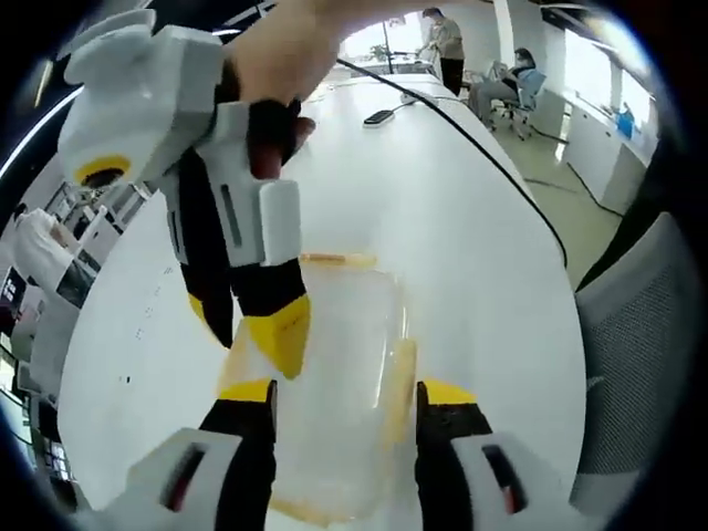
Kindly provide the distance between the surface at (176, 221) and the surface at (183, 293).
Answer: Straight line: 247 millimeters.
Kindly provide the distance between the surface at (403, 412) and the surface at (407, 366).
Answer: Straight line: 40 millimeters.
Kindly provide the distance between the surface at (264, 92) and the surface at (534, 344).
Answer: Straight line: 272 millimeters.
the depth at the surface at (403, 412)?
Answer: About 165 millimeters.
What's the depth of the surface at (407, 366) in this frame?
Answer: It's 187 millimeters away.
